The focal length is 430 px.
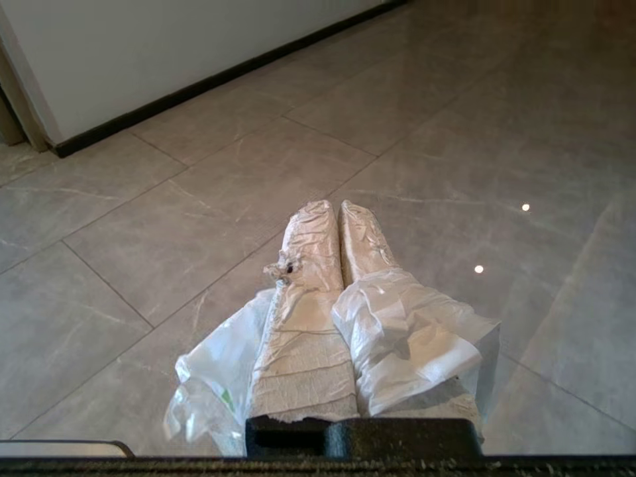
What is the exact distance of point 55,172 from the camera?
4.224 feet

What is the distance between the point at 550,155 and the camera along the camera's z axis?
135.4 centimetres

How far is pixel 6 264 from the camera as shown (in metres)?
1.005

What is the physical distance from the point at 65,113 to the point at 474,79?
151.0 cm

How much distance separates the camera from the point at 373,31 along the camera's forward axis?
7.117 feet

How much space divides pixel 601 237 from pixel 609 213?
10.8cm

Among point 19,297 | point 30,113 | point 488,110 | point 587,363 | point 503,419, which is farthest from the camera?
point 488,110

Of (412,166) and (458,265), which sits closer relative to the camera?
(458,265)

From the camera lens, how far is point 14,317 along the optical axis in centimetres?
89.4

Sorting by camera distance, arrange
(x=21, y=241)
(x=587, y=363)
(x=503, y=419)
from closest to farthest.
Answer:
(x=503, y=419) < (x=587, y=363) < (x=21, y=241)

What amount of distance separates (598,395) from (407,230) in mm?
517

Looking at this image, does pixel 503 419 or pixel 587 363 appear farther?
pixel 587 363

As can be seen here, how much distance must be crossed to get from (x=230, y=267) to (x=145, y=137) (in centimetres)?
70.2

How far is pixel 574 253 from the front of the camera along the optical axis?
41.17 inches

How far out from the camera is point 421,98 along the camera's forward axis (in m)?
1.634

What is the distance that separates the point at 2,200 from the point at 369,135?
3.714 ft

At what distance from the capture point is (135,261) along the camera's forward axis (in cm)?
101.6

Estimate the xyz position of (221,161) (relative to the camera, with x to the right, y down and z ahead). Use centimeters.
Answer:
(-30.3, -23.7, 132.3)

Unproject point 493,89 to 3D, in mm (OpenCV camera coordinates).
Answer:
(673, -575, 1689)

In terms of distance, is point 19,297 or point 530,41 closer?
point 19,297

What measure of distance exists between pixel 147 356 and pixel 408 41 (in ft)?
6.108

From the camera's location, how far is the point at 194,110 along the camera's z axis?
1.571m

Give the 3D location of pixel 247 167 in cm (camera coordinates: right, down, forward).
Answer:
(-21.9, -21.5, 130.4)
